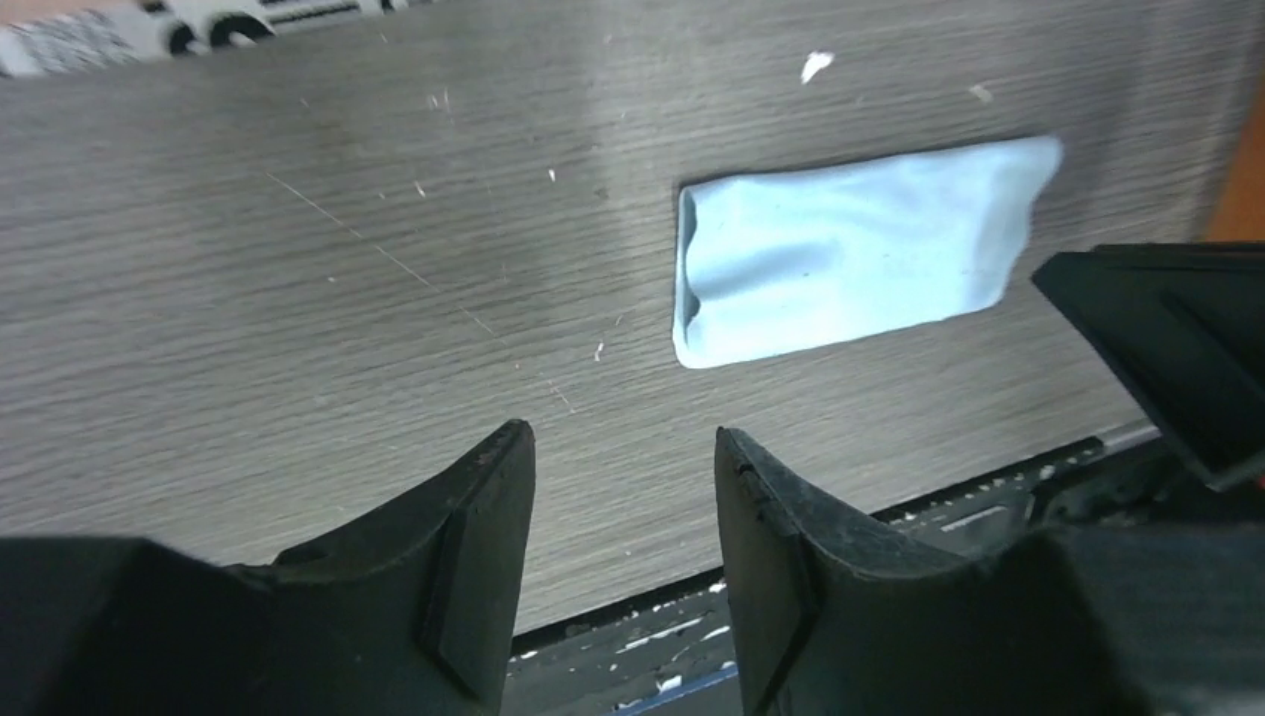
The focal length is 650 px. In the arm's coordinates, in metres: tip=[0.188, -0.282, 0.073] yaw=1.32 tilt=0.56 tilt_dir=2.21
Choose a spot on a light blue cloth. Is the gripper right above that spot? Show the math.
Light blue cloth: at (849, 252)
Where the gripper would land: (555, 344)
Offset right in the picture ≈ 0.100 m
Offset up in the picture ≈ 0.020 m
Picture right, in the arm's axes = (cos(yaw), sin(yaw)) = (cos(1.32), sin(1.32)) = (0.248, 0.969)
Picture up, in the arm's axes = (-sin(yaw), cos(yaw)) = (-0.969, 0.248)
Move = offset right * picture right + offset up * picture up = 0.100 * (0.248, 0.969) + 0.020 * (-0.969, 0.248) = (0.005, 0.102) m
Target = tip + move = (0.188, -0.282) + (0.005, 0.102) = (0.193, -0.180) m
Distance to move = sqrt(0.005^2 + 0.102^2) = 0.102 m
Lined up (within 0.02 m)? 0.102 >= 0.02, so no
